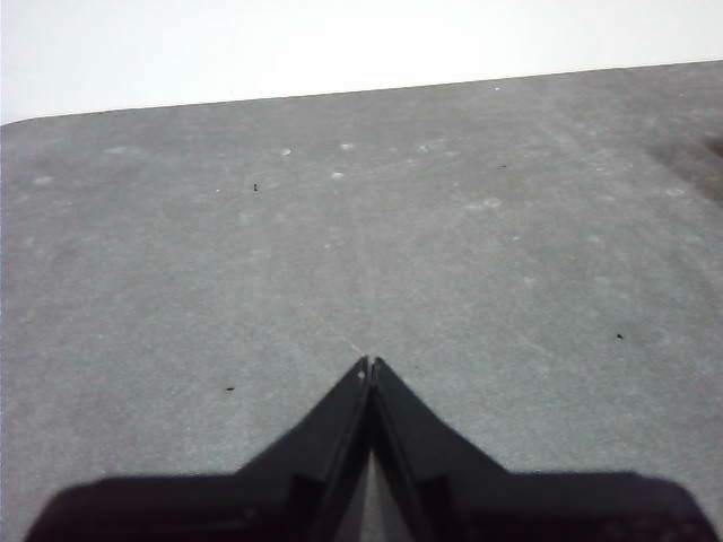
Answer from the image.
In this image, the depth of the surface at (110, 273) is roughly 37 cm.
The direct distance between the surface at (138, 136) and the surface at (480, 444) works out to 53 cm.
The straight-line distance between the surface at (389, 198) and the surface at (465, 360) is 20 cm.
